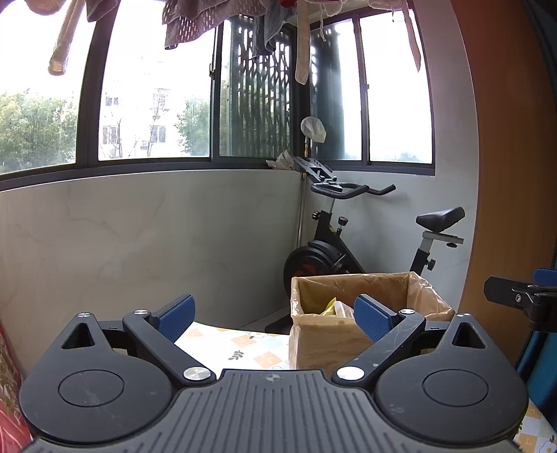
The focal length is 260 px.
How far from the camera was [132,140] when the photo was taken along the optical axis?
3.668 ft

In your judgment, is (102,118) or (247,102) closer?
(102,118)

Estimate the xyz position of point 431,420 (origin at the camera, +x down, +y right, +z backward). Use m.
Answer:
(0.040, 0.035, -0.038)

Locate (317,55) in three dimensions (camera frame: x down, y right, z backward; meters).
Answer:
(-1.443, 0.354, -1.708)

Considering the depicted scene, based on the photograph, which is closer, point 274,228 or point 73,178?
point 73,178

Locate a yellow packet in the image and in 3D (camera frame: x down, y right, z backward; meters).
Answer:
(331, 308), at (0.142, 0.112, -0.486)

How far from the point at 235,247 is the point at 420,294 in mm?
1125

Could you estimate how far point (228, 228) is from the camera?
143.0cm

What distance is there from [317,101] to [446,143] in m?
1.05

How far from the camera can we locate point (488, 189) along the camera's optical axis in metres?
0.57

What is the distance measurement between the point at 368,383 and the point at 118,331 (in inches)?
3.46

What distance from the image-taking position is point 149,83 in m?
1.10

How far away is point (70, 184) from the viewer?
0.82 meters

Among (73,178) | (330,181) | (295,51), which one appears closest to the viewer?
(73,178)

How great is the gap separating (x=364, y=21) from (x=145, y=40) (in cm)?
147.3

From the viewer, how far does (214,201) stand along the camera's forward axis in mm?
1337

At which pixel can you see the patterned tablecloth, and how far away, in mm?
[240,343], 691 mm

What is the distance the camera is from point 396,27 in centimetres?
117.3

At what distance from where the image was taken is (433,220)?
37.43 inches
